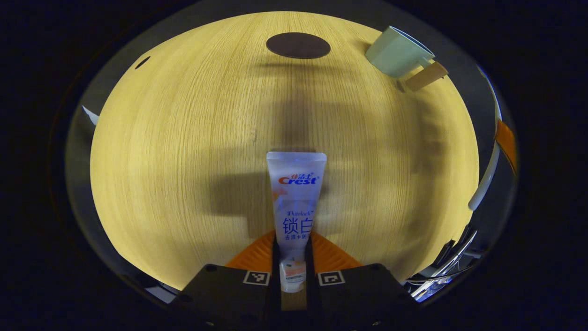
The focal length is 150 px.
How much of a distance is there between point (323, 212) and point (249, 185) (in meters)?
0.08

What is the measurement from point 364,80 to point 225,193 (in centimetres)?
23.8

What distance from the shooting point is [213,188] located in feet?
0.46

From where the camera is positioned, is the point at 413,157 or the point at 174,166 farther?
the point at 413,157

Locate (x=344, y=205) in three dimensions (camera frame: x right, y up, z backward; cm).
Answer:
(5.5, -4.9, -15.2)

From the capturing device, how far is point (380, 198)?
157 mm

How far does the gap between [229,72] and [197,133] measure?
9.8 cm

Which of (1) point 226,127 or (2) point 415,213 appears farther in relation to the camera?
(2) point 415,213

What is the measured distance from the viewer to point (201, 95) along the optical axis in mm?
140

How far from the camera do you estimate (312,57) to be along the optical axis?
155 mm

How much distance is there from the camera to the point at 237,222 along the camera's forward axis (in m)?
0.14

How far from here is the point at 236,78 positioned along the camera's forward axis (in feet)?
0.47

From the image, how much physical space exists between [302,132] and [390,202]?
148mm

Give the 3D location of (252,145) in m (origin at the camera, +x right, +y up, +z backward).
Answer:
(-0.041, 0.023, -0.145)

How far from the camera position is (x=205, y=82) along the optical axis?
0.14 metres

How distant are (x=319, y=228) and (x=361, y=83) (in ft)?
0.70

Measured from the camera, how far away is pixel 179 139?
0.14 meters

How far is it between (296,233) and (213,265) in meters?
0.07

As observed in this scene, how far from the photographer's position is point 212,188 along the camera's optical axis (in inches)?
5.51

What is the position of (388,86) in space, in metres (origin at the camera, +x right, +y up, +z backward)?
(0.145, 0.137, -0.164)
